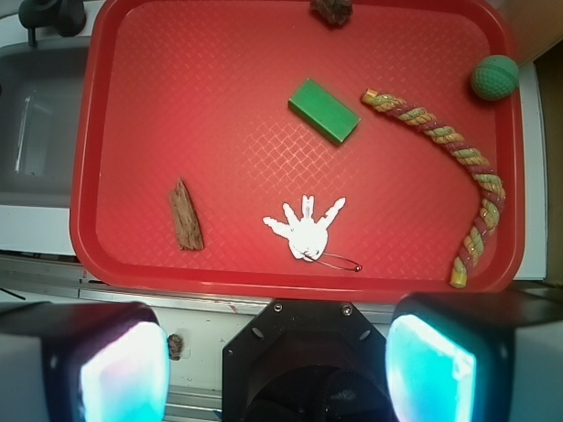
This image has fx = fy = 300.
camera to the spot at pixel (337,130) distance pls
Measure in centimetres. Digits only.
26.3
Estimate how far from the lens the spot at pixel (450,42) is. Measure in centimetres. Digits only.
28.1
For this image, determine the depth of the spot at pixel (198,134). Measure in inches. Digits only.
11.0
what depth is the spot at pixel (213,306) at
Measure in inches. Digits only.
10.5
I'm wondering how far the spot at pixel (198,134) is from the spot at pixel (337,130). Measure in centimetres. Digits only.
12.8
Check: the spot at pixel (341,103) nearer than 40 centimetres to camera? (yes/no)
yes
